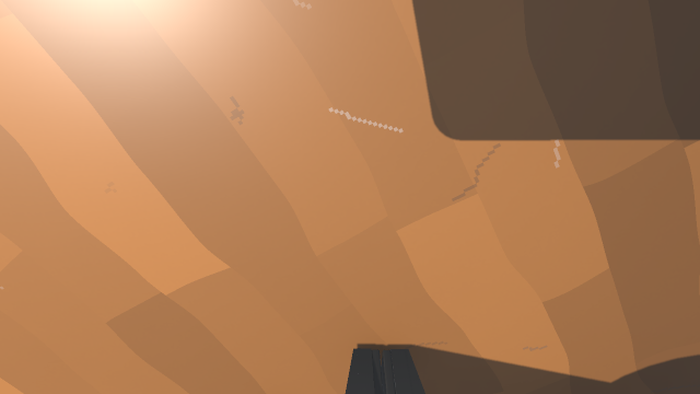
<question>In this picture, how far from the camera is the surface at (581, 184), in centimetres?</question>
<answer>Around 7.9 centimetres.</answer>
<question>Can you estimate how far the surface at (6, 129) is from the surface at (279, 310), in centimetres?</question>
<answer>Around 6.3 centimetres.</answer>
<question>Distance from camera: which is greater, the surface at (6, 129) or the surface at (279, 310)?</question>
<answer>The surface at (279, 310).</answer>
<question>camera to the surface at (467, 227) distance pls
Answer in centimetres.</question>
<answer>Around 8.3 centimetres.</answer>
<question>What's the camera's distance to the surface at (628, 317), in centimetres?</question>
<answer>Around 9.5 centimetres.</answer>
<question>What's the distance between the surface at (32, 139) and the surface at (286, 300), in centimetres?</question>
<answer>Around 5.8 centimetres.</answer>
